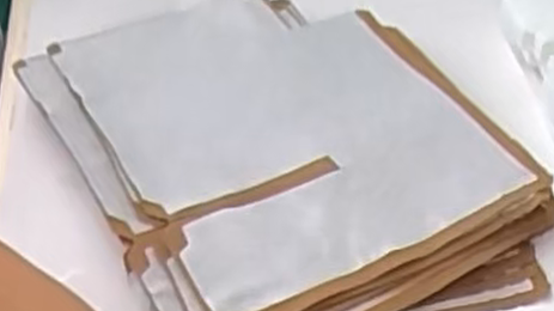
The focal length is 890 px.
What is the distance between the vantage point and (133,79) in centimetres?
53.8

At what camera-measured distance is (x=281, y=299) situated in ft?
1.328

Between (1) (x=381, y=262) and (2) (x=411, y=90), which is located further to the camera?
(2) (x=411, y=90)

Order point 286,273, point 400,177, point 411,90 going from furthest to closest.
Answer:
1. point 411,90
2. point 400,177
3. point 286,273

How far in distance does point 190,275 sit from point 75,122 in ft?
0.423

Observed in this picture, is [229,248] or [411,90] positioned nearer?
[229,248]

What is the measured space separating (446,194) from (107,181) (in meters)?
0.172

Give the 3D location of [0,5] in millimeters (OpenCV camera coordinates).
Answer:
(-234, -128, 780)

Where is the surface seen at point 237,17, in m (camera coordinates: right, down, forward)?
(-0.025, -0.089, 0.572)

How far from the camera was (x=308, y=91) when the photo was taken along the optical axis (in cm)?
51.9

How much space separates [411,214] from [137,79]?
19.5cm

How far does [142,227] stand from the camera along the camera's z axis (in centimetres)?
44.0

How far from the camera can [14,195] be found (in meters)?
0.550

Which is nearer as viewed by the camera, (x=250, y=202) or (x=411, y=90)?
(x=250, y=202)

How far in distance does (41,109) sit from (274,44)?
0.476 feet

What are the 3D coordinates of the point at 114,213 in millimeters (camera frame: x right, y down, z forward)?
(-79, 28, 447)

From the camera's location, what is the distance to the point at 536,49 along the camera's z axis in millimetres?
550

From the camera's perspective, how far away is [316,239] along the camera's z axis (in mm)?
427

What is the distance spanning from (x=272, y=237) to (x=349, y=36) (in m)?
0.181

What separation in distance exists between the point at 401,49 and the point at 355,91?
6.0 centimetres

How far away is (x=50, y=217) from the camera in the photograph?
1.714 ft

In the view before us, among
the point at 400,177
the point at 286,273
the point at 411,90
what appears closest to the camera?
the point at 286,273

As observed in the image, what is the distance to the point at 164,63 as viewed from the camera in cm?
54.7
